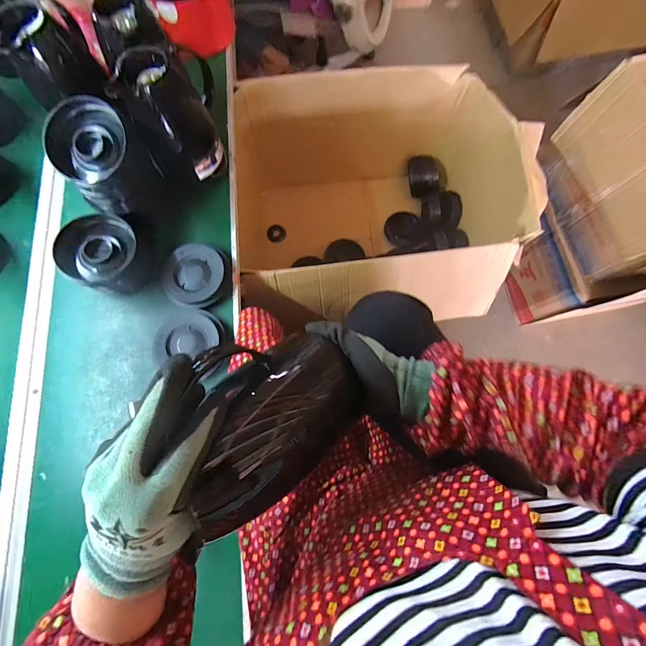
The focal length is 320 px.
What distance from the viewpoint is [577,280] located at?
39.00 inches

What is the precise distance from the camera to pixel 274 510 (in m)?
0.384

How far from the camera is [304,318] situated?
28.31 inches

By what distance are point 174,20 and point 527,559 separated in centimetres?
97.9

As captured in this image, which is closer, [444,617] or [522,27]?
[444,617]

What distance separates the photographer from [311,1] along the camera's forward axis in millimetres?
1068

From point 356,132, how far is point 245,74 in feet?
2.972

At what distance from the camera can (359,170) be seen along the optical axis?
1034 mm

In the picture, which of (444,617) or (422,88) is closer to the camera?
(444,617)

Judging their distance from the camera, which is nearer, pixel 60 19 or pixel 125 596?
pixel 125 596

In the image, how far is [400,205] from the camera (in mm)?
1027

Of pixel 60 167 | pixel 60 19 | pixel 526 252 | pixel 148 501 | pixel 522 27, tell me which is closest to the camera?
pixel 148 501

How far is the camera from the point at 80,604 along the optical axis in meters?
0.217

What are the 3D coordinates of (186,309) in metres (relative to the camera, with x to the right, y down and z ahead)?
(-0.238, -0.024, 0.550)

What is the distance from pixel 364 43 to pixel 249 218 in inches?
30.23

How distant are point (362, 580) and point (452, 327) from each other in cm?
126.4

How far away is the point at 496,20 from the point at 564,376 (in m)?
2.049

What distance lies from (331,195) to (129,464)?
1.017 m

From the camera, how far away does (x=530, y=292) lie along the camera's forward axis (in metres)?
1.225

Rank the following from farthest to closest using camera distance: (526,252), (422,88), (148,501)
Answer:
(526,252) > (422,88) > (148,501)

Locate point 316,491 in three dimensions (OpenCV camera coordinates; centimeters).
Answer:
(-0.8, 21.7, 40.7)

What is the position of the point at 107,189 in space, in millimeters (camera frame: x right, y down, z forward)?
(-354, -220, 519)

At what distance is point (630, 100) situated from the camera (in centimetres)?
73.4
